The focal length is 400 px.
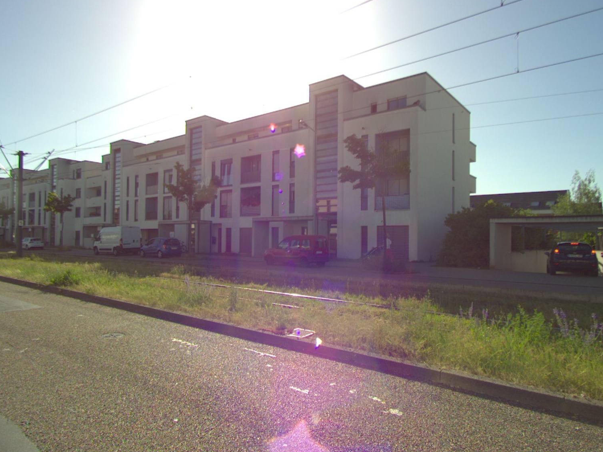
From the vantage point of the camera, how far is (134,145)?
4939 centimetres

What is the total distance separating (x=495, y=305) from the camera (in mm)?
9157

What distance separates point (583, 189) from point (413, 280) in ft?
154

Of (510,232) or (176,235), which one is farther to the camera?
(176,235)

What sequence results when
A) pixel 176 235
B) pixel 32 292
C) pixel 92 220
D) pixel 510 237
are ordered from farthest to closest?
pixel 92 220, pixel 176 235, pixel 510 237, pixel 32 292

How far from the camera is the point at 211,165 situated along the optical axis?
3814cm

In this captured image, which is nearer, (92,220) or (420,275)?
(420,275)

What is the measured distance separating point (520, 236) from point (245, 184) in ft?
70.2

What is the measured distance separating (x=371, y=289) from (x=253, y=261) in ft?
53.8

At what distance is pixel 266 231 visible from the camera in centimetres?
3106

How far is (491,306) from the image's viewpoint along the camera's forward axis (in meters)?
9.08

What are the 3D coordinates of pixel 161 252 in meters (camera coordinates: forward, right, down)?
(29.52, -10.50, 1.95)

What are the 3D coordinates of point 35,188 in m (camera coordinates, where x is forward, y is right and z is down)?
(63.26, -43.25, -5.92)

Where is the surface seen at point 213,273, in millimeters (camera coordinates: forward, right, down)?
(16551, -3685, 1921)

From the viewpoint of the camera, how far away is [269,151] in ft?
110

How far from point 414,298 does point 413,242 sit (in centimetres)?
1638

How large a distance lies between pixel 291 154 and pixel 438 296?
2353 cm

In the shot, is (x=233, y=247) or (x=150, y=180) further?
(x=150, y=180)

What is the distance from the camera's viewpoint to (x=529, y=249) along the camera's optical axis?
1028 inches

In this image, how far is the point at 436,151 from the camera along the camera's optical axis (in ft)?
94.7

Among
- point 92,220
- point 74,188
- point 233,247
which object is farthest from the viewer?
point 74,188

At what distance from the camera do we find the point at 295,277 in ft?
52.2

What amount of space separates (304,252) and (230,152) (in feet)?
59.7
